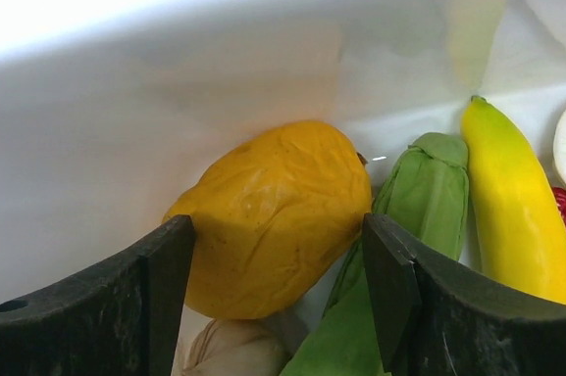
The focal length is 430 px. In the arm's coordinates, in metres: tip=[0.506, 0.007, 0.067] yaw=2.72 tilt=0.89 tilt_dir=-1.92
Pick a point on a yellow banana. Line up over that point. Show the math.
Yellow banana: pixel (522, 232)
Going straight down, the gripper lands at: (278, 221)
Gap right in the picture ~ 0.089 m
Gap up in the picture ~ -0.006 m
Picture right, in the arm's axes = (cos(yaw), sin(yaw)) = (cos(2.72), sin(2.72)) = (-0.912, 0.409)
Picture up, in the arm's axes = (-sin(yaw), cos(yaw)) = (-0.409, -0.912)
Move = gap right * picture right + gap up * picture up = 0.089 * (-0.912, 0.409) + (-0.006) * (-0.409, -0.912) = (-0.079, 0.042) m
New position = tip + move = (0.506, 0.007) + (-0.079, 0.042) = (0.427, 0.049) m
Length of the move = sqrt((-0.079)**2 + 0.042**2) = 0.089 m
Lined up to begin with (within 0.02 m)? 0.089 >= 0.02, so no
